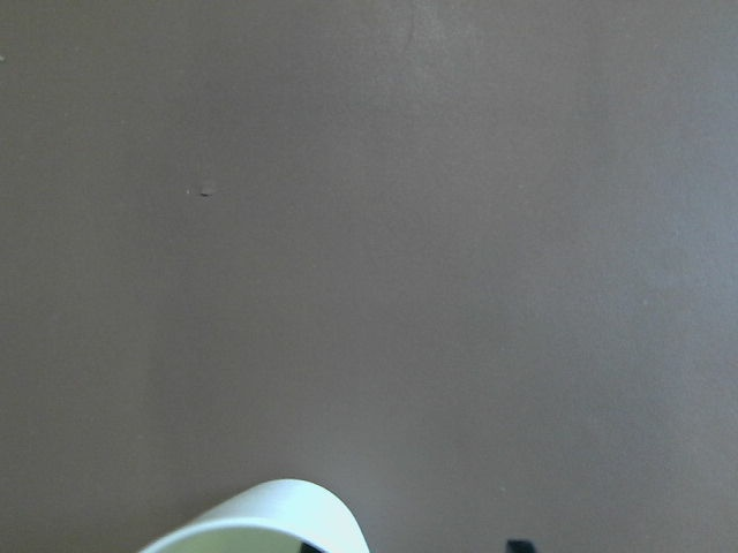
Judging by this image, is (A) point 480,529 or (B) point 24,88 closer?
(A) point 480,529

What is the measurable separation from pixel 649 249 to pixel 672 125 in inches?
2.15

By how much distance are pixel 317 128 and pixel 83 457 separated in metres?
0.16

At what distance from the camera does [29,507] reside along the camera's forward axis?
19.9cm

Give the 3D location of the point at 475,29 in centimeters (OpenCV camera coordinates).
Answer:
(4.5, -10.4, 22.6)

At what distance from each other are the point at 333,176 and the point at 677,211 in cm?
14.0

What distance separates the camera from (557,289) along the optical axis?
0.695 feet

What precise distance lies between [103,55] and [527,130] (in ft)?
0.59

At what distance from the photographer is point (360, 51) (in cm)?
22.4

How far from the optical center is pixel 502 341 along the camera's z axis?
0.686ft

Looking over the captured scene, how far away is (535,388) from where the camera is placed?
8.14 inches

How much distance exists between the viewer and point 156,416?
0.20 m

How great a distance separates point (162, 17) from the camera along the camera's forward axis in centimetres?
22.5

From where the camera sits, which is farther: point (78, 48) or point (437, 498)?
point (78, 48)

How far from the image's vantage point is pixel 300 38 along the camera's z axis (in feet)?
0.73

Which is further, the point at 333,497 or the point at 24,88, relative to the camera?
the point at 24,88

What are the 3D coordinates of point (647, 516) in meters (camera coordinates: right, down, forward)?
(0.105, 0.091, 0.201)

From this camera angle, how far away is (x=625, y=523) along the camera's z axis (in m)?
0.20

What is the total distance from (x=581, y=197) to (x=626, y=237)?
0.02m

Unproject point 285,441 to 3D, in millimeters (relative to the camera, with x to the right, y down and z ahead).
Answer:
(-32, 64, 203)

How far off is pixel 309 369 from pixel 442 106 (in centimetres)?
12.0
